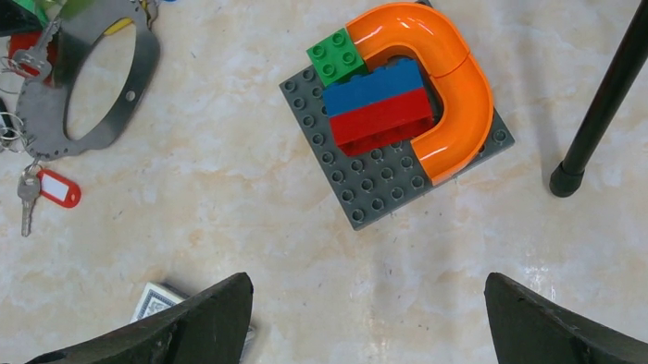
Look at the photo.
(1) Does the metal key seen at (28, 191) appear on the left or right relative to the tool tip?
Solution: left
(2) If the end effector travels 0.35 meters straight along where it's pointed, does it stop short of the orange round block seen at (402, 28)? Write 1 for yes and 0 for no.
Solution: 0
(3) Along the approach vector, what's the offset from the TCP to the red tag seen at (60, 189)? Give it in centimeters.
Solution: 16
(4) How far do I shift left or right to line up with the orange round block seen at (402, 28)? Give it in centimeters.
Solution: 2 to the right
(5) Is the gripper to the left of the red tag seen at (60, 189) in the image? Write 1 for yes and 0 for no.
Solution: 0
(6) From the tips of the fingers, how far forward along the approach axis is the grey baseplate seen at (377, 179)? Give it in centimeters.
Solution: 13
